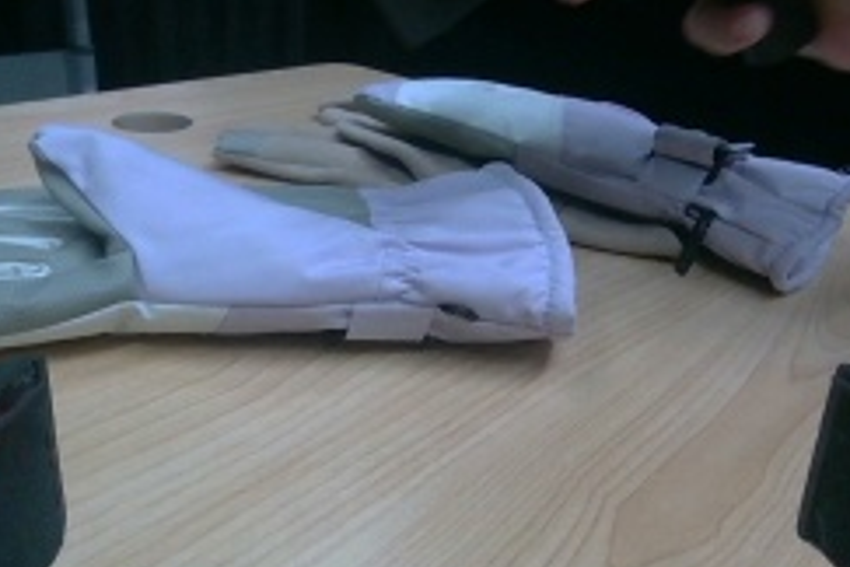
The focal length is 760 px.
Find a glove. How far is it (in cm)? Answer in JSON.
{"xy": [750, 208], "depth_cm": 31.6}
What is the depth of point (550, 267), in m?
0.24
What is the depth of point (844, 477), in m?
0.08
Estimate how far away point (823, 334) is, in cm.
28.9
